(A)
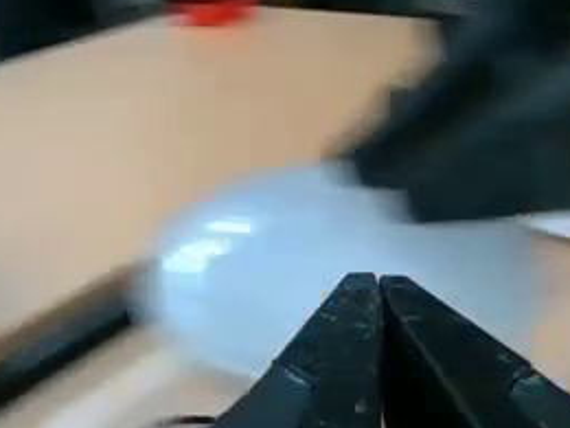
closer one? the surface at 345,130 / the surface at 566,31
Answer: The surface at 566,31 is in front.
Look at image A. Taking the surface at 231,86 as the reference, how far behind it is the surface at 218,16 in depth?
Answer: 33.8 centimetres more distance.
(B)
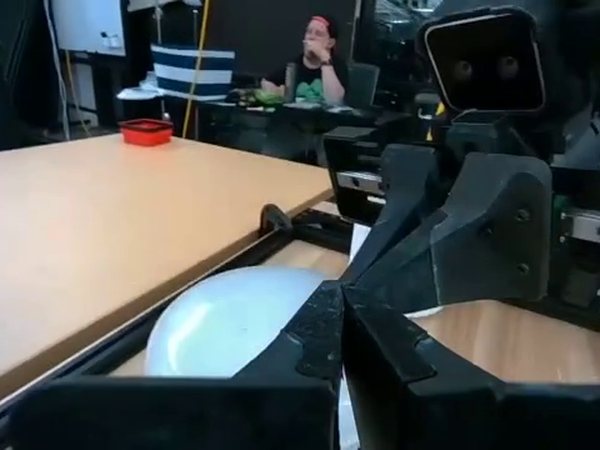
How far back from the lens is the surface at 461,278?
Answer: Its depth is about 15.1 centimetres.
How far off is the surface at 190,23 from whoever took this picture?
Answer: 276.2 centimetres.
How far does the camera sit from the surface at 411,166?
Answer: Roughly 17.4 centimetres.
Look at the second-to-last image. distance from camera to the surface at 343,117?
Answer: Its depth is about 75.9 centimetres.
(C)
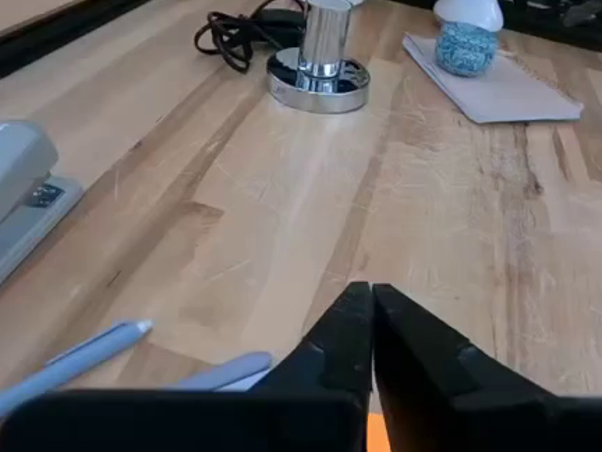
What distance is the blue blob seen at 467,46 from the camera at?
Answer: 45.5 centimetres, roughly.
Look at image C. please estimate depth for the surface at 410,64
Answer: Estimated at 49.8 centimetres.
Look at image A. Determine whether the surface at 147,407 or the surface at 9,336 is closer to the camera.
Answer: The surface at 147,407 is the nearer one.
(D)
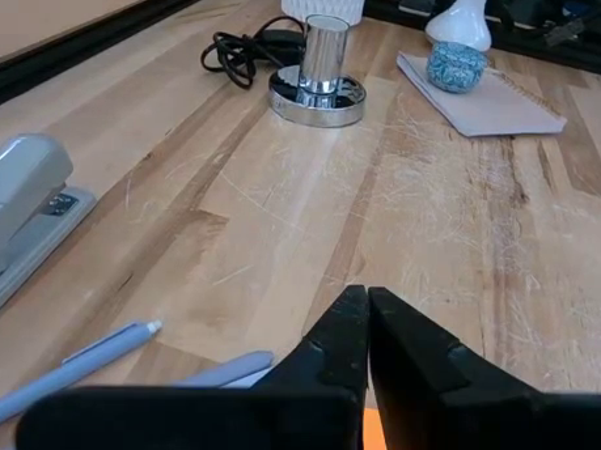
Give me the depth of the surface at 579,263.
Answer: About 30.2 centimetres from the camera.
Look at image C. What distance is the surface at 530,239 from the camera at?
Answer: It's about 30.9 centimetres away.
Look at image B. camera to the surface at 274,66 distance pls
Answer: 240.2 centimetres or so.
